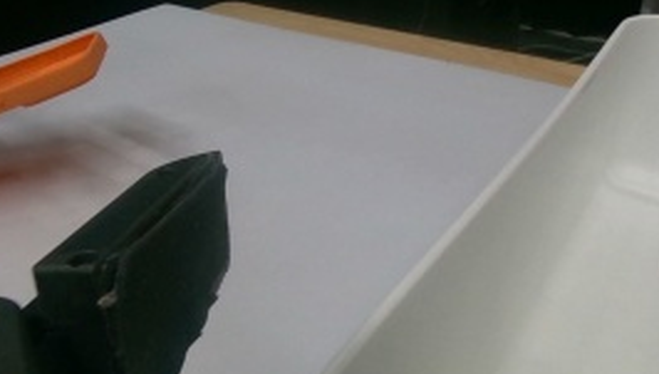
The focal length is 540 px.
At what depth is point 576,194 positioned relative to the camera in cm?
24.4

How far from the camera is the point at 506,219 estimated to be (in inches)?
6.52

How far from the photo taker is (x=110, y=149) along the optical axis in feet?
1.27

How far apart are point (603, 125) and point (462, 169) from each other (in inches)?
3.56

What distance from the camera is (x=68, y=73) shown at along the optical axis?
30.3cm

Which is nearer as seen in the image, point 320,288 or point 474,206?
point 474,206

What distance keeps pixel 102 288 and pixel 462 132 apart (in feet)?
1.06

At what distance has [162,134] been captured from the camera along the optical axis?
1.308 feet

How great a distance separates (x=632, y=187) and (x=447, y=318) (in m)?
0.20

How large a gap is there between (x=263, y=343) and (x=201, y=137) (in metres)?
0.19

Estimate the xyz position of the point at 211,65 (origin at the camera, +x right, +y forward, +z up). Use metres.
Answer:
(-0.106, 0.501, 0.111)

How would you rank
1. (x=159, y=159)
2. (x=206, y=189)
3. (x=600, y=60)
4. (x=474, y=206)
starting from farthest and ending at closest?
(x=159, y=159), (x=600, y=60), (x=474, y=206), (x=206, y=189)

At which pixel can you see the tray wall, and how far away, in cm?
(452, 266), 13.9 cm

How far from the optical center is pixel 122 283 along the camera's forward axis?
0.07 m

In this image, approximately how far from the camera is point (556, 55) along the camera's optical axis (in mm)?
1926

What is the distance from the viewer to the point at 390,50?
0.50 meters

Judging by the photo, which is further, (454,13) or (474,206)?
(454,13)

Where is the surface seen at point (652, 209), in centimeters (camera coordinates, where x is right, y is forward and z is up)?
(17.3, 27.1, -1.2)
